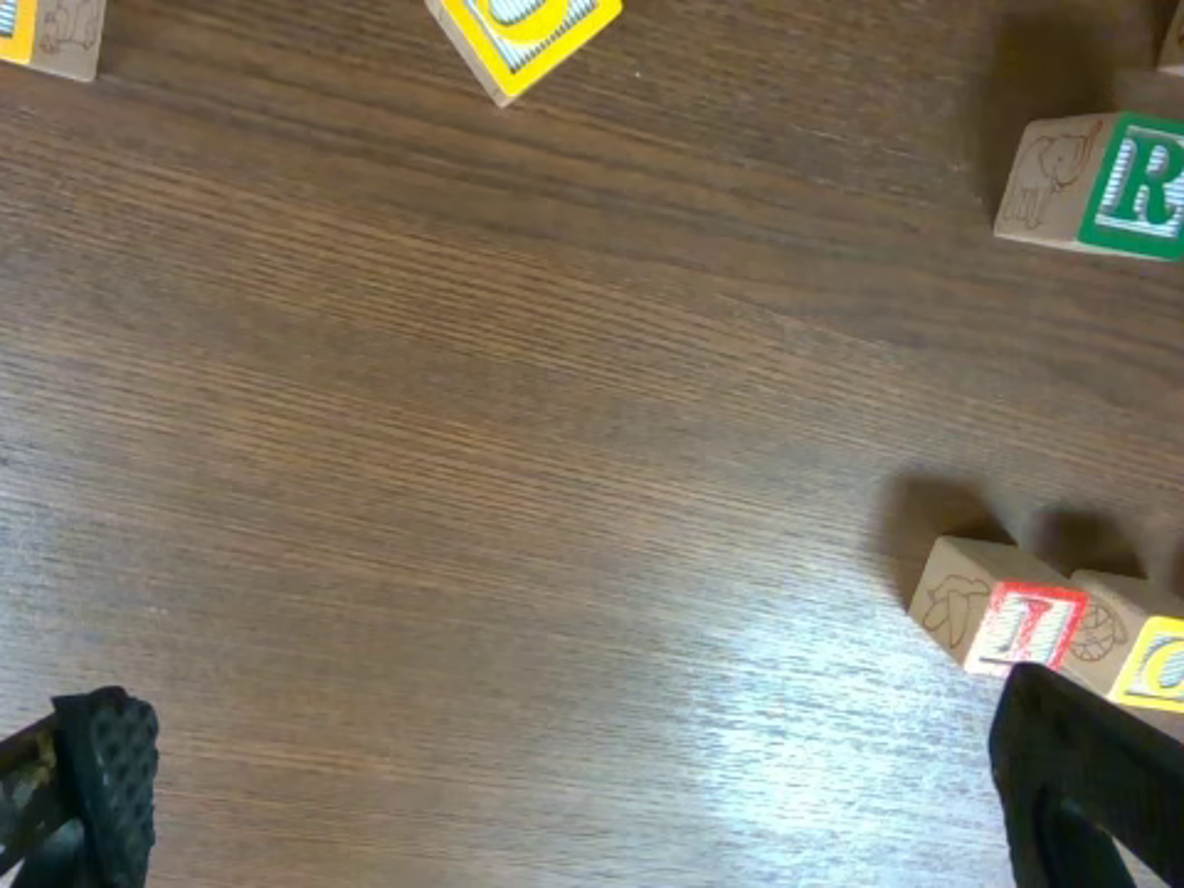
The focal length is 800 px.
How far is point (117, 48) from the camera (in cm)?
18.2
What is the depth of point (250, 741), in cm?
24.4
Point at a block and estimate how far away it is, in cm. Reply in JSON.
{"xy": [1116, 171], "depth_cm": 18.6}
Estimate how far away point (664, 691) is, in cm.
25.5
